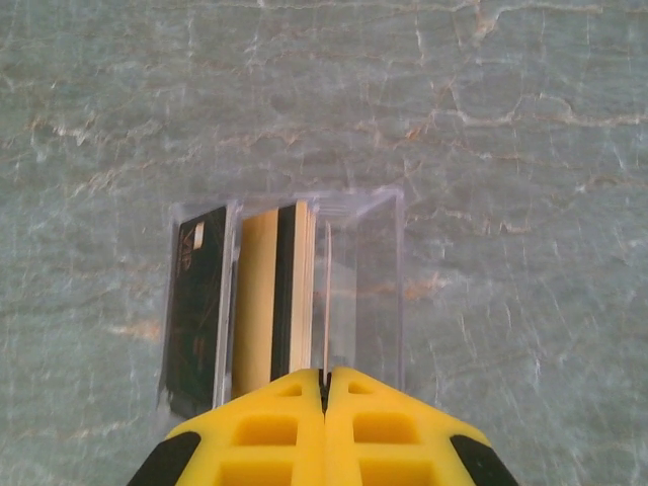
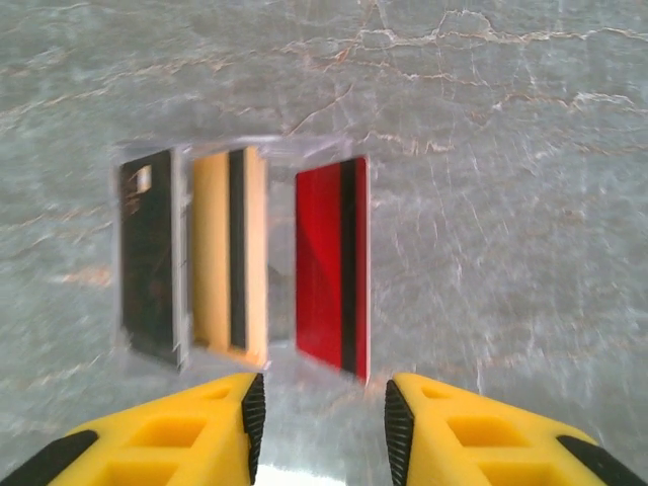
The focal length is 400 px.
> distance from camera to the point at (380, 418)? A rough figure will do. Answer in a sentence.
The camera is 23 cm from the point at (380, 418).
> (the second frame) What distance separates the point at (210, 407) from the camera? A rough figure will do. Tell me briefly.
Looks like 7 cm.
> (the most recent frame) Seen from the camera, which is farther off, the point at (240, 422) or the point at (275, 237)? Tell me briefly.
the point at (275, 237)
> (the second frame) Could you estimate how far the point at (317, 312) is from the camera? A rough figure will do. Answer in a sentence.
The camera is 17 cm from the point at (317, 312).
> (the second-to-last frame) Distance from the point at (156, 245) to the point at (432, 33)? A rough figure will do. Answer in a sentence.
It comes to 20 cm.
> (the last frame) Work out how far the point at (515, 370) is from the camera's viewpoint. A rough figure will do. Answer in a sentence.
The camera is 23 cm from the point at (515, 370).
